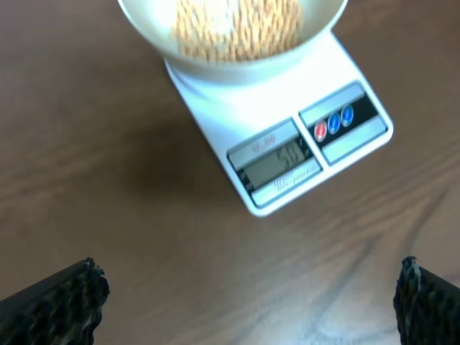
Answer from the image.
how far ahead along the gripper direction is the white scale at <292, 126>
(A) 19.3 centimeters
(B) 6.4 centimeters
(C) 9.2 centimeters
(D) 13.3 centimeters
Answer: A
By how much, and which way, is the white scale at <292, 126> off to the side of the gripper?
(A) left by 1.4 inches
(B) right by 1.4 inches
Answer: B
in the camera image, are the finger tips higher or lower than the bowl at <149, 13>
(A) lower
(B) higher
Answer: A
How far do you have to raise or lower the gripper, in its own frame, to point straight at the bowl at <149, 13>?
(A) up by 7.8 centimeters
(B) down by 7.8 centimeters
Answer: A
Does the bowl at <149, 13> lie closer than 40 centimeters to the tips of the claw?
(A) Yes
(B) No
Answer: A
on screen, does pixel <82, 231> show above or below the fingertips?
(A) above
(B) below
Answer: A
